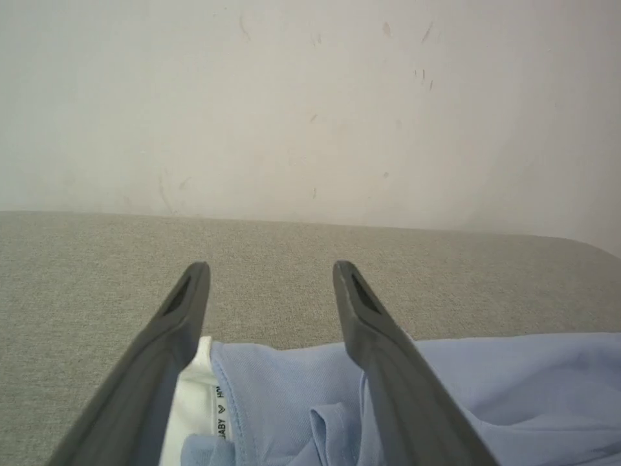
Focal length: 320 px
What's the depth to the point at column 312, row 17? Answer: ~419 millimeters.
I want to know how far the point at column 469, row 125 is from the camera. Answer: ~552 millimeters.
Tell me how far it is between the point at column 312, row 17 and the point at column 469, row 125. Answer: ~315 millimeters.
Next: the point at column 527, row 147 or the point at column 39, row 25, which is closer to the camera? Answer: The point at column 39, row 25.
